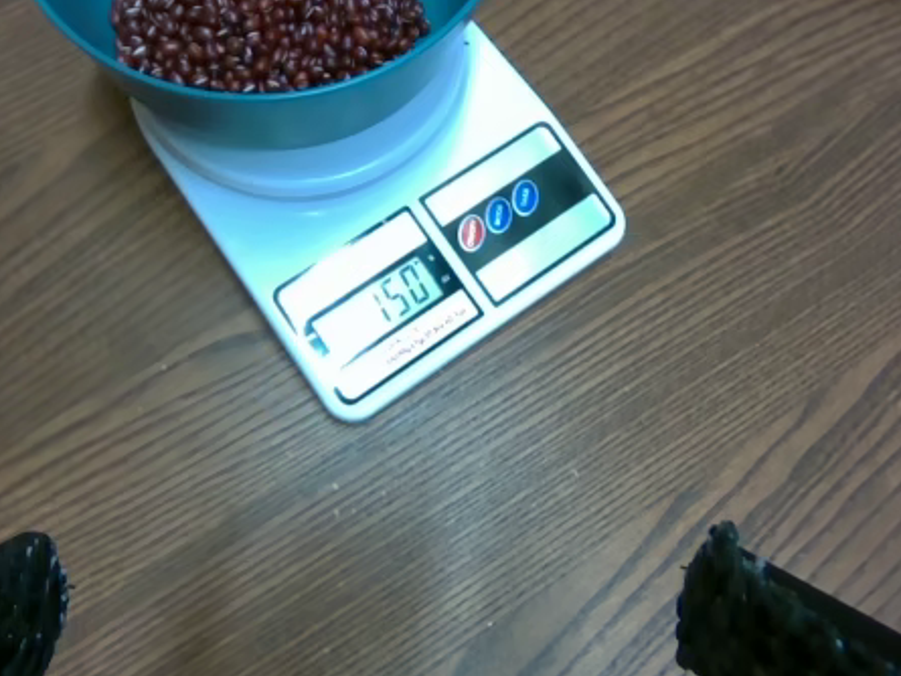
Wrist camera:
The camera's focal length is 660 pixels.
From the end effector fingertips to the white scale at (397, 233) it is 19.2 cm.
